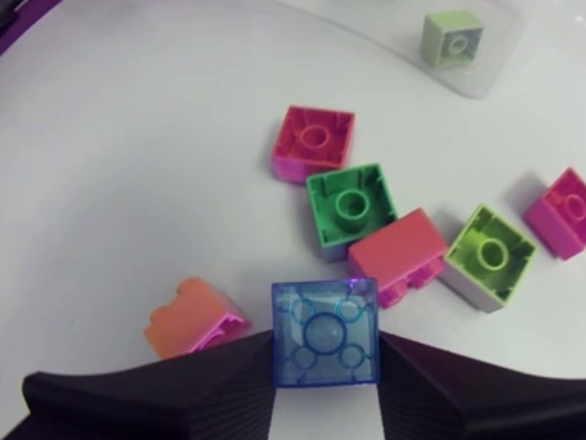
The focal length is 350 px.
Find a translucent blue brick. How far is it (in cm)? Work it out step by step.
Position in the image: (327, 318)
Opposite edges: (324, 281), (327, 387)
Span in the image = √((327 - 324)² + (387 - 281)²) = 106 px
Real span ≈ 3.1 cm
Distance from the camera = focal length · real span / span in the image = 350 · 3.1 / 106 = 10.2 cm
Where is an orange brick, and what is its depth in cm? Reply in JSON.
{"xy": [194, 315], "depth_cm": 11.5}
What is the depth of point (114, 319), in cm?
14.5
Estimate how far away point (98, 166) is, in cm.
17.7
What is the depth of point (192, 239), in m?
0.158
